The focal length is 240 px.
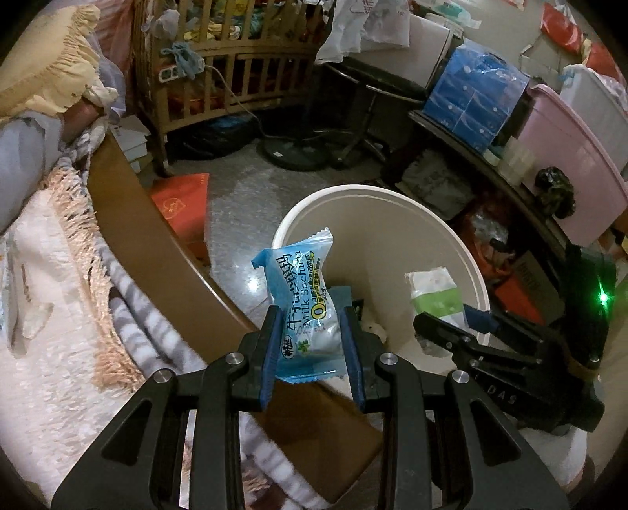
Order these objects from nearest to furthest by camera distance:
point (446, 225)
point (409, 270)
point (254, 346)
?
1. point (254, 346)
2. point (446, 225)
3. point (409, 270)

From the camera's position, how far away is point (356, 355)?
85 mm

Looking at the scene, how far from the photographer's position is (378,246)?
14.71 inches

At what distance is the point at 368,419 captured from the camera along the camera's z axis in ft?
0.49

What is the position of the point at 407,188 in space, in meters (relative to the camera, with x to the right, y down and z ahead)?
(0.397, -0.277, 0.911)

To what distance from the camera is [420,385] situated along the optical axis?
0.06m

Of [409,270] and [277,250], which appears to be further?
[409,270]

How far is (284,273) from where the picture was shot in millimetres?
121

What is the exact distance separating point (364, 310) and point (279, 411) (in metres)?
0.36

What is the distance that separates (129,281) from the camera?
144 mm

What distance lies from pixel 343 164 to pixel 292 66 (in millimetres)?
568

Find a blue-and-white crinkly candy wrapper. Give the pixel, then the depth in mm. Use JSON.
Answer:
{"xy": [302, 298], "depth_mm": 117}

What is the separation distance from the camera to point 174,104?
0.67m

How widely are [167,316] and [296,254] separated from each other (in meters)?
0.12

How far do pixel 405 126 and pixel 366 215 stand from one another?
40.44 inches

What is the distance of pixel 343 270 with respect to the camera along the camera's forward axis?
430mm

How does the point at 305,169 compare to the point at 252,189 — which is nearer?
the point at 252,189

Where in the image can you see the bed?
(59, 314)

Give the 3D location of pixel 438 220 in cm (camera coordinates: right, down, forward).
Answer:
(17.8, -4.8, 30.0)
